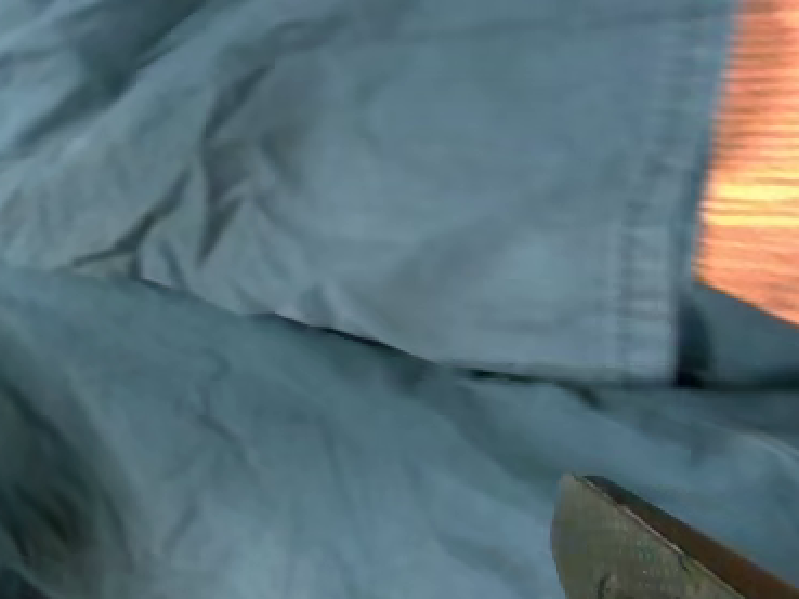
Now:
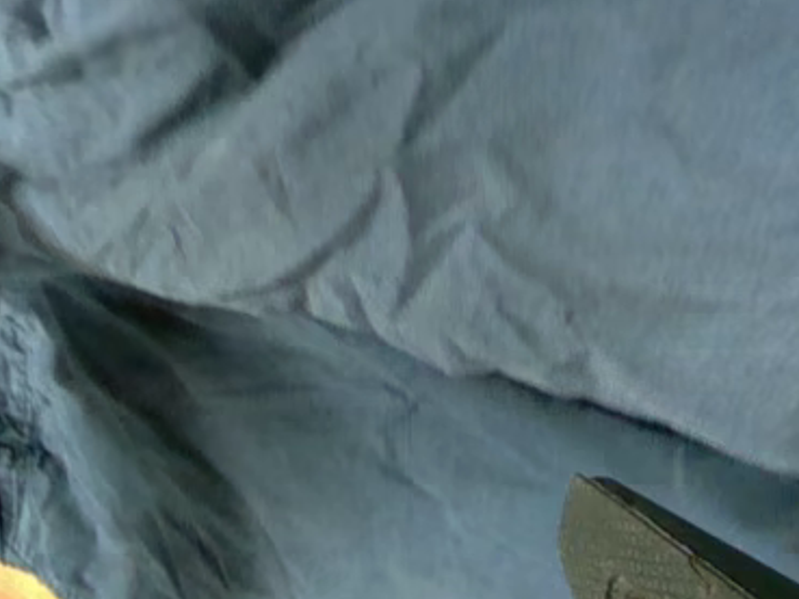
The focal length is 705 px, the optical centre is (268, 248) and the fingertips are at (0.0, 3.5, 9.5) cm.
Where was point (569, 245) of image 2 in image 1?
[311, 209]
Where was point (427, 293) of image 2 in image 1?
[220, 248]
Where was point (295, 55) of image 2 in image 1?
[140, 80]
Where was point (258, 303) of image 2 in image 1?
[103, 267]
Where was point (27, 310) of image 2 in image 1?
out of view
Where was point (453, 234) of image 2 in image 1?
[237, 204]
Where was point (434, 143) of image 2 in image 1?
[225, 139]
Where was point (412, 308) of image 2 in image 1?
[210, 260]
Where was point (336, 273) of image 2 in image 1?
[159, 237]
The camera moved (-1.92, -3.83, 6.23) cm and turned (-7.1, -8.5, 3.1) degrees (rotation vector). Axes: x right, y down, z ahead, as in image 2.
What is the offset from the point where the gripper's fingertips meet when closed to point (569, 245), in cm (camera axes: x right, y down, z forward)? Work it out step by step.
Match in image 1: (311, 209)
Lens distortion: small
With the camera's turn undone = (311, 209) rotated by (7.1, 8.5, -3.1) degrees = (415, 113)
Disparity in x = 415 - 569 = -154 px
Pixels from centre = 415 - 268 = 147 px
Depth = (focal length * move right - pixels from centre * move ahead) / disparity = (705 * (-1.92) - 147 * 6.23) / (-154) = (-1353.6 - 915.81) / (-154) = -2269.41 / (-154) = 14.7 cm
Right of the camera = (x - centre x) * depth / focal length = (569 - 268) * 14.7 / 705 = 6.3 cm
Down from the camera = (y - centre y) * depth / focal length = (245 - 248) * 14.7 / 705 = -0.1 cm
From the fingertips = (right, down, depth) - fingertips = (6.3, -0.1, 14.7) - (0.0, 3.5, 9.5) = (6.3, -3.6, 5.2) cm
If I closed now, would that point be between the fingertips? no
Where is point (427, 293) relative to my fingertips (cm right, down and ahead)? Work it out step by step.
Match in image 1: (220, 248)
Lens distortion: small
With the camera's turn undone = (220, 248) rotated by (7.1, 8.5, -3.1) degrees = (323, 160)
Disparity in y = 160 - 293 = -133 px
Pixels from centre = 160 - 248 = -88 px
Depth = (focal length * move down - pixels from centre * move ahead) / disparity = (705 * (-3.83) - (-88) * 6.23) / (-133) = (-2700.15 - (-548.24)) / (-133) = -2151.91 / (-133) = 16.2 cm
Right of the camera = (x - centre x) * depth / focal length = (427 - 268) * 16.2 / 705 = 3.7 cm
Down from the camera = (y - centre y) * depth / focal length = (293 - 248) * 16.2 / 705 = 1.0 cm
From the fingertips = (right, down, depth) - fingertips = (3.7, 1.0, 16.2) - (0.0, 3.5, 9.5) = (3.7, -2.5, 6.7) cm
If I closed now, would that point be between the fingertips? no
